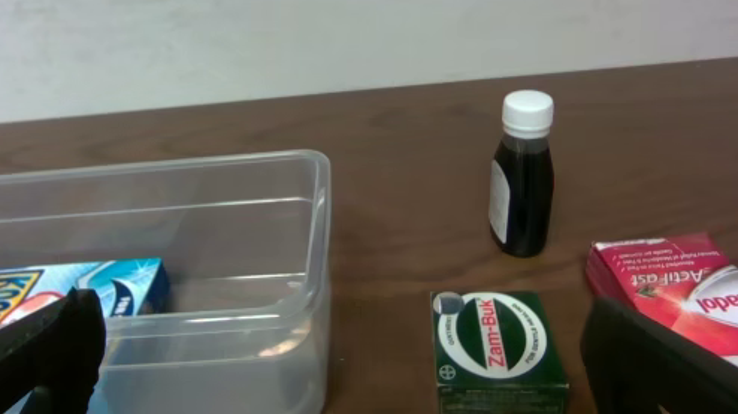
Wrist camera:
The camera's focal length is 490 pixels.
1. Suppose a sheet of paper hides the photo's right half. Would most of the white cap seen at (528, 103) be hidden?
yes
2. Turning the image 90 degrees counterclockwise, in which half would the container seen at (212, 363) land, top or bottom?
bottom
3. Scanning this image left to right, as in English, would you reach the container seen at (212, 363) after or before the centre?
before
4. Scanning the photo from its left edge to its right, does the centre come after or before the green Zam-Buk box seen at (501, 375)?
before
